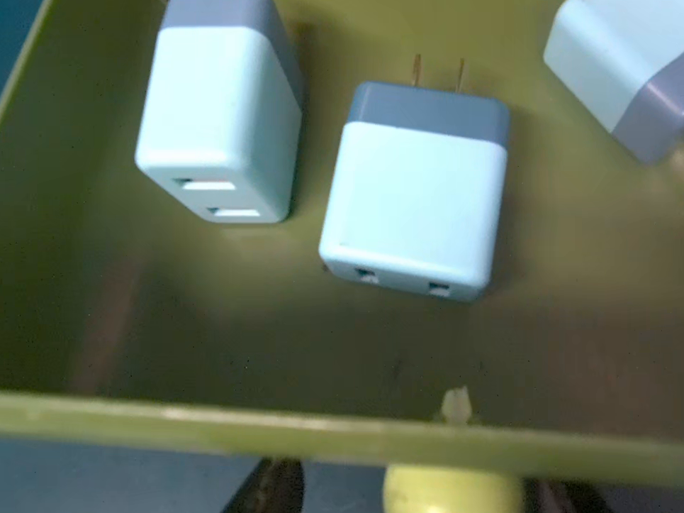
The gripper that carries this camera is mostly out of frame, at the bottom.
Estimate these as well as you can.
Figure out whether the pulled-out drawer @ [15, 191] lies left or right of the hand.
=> left
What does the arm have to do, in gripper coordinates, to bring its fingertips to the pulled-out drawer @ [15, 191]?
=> left by 3.5 inches / up by 1.8 inches / forward by 1.3 inches
